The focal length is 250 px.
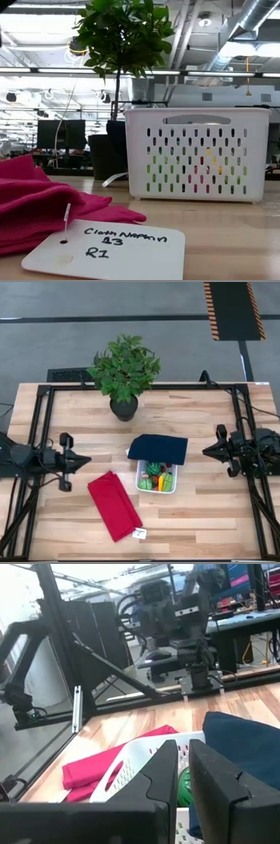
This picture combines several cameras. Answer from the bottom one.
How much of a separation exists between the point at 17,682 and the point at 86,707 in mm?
222

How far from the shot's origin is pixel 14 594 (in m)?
3.466

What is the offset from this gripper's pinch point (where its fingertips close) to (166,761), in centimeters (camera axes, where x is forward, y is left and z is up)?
(-2.7, 1.0, 0.0)

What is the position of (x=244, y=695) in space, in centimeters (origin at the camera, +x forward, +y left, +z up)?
(66.3, -28.3, 2.4)

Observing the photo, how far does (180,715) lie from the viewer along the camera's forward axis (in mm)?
648

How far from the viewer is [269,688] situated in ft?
2.178

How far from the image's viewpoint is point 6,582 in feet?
11.207

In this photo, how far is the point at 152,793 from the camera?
0.061 m

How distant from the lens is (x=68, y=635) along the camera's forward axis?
0.743m

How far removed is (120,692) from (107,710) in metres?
0.081

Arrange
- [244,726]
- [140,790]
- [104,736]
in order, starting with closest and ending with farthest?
1. [140,790]
2. [244,726]
3. [104,736]

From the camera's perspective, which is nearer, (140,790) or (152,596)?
(140,790)

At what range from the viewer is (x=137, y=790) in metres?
0.063

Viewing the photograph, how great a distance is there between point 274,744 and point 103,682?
0.622 m

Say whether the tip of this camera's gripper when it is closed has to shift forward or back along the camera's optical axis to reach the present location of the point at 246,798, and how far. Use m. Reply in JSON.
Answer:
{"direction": "back", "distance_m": 0.051}

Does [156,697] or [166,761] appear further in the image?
[156,697]

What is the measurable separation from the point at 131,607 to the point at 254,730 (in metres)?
0.364

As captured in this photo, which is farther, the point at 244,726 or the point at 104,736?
the point at 104,736

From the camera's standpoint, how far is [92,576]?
148.95 inches

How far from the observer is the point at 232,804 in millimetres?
59

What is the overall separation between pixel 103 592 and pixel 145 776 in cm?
421.0

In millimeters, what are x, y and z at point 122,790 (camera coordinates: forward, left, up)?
(64, 4, -22)

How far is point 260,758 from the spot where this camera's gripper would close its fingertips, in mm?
198

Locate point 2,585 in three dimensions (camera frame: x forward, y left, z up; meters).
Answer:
(3.390, 1.783, 1.537)

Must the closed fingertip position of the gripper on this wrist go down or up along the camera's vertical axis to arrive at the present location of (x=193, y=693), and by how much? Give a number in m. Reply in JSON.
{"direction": "up", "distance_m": 0.050}

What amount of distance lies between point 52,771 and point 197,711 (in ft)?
1.214

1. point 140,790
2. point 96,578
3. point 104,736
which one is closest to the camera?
point 140,790
